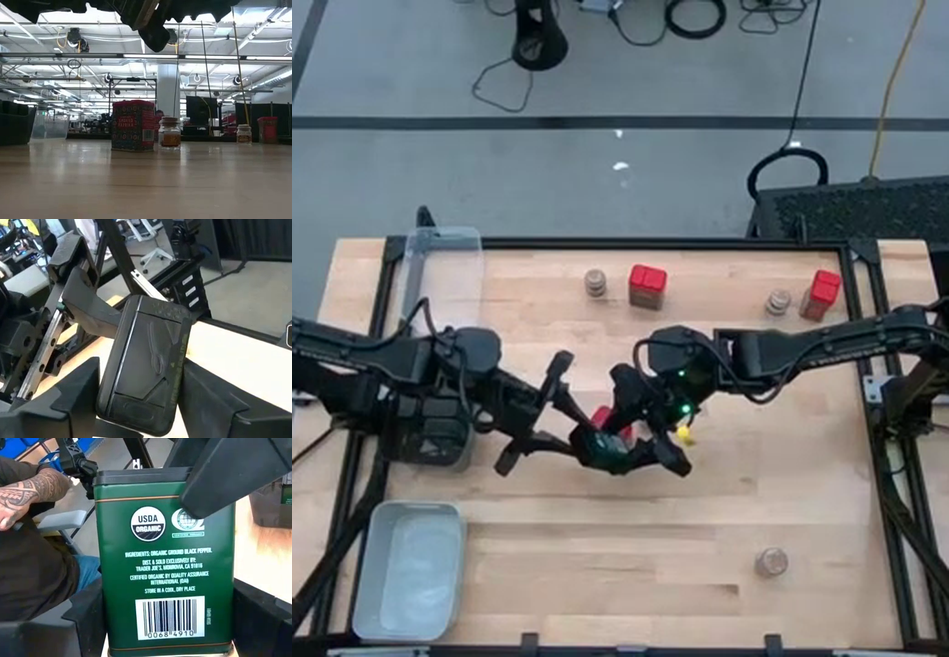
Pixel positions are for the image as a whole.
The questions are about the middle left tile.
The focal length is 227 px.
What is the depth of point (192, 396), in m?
0.083
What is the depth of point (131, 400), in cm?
8.5
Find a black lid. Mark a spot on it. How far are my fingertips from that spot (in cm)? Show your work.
Where the fingertips would meet: at (137, 369), depth: about 11.0 cm
Black lid: at (146, 366), depth: about 8.9 cm
Ahead = object depth - fingertip depth = 8.9 - 11.0 = -2.1 cm
Right of the fingertips: about 0.2 cm
Down from the fingertips: about -0.5 cm
Straight-line distance = sqrt(ahead^2 + right^2 + down^2) = sqrt((-2.1)^2 + 0.2^2 + (-0.5)^2) = 2.2 cm
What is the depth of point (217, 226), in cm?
216.9
